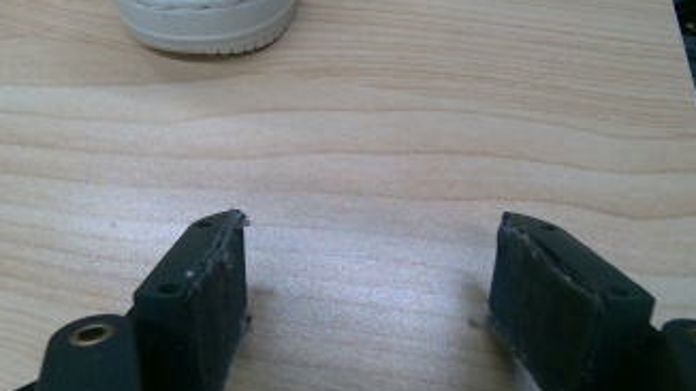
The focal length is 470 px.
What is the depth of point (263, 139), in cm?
13.1
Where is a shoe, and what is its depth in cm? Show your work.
Position in the image: (201, 13)
Endpoints: (120, 13), (293, 13)
Span in pixels = 293 - 120 = 173 px
Real span ≈ 5.1 cm
Distance from the camera = focal length · real span / span in pixels = 470 · 5.1 / 173 = 13.9 cm
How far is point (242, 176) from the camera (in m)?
0.125
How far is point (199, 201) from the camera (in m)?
0.121
